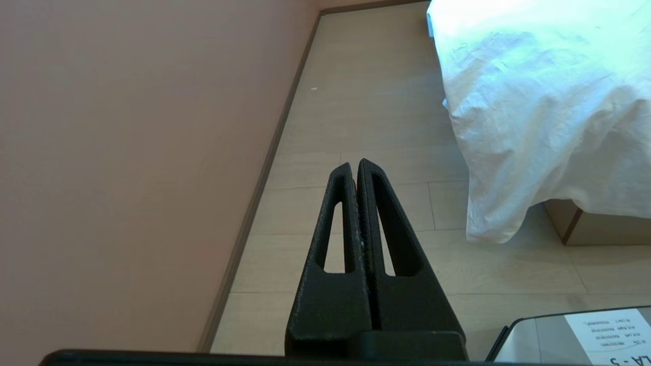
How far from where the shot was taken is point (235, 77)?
94.4 cm

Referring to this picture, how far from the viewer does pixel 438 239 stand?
90.2 centimetres

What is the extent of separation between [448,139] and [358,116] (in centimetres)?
37.1

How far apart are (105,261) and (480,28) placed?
26.83 inches

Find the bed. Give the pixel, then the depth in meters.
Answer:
[585, 223], 0.746 meters

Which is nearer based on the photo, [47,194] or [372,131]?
[47,194]

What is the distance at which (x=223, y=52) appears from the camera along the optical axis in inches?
34.18

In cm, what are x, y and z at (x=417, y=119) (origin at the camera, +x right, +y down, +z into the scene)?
(35.1, -26.7, 127.5)

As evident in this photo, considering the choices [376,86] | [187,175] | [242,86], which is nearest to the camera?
[187,175]

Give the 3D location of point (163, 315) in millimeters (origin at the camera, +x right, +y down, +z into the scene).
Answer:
(-307, 241, 618)

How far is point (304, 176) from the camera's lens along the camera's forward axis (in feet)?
3.794

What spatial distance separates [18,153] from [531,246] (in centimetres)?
100.8

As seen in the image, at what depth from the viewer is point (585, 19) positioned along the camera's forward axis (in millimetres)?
452

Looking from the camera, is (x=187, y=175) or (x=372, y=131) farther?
(x=372, y=131)

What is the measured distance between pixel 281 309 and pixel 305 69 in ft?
4.138

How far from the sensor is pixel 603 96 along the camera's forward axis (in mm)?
446

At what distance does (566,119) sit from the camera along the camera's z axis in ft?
1.571

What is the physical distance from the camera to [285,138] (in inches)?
52.02
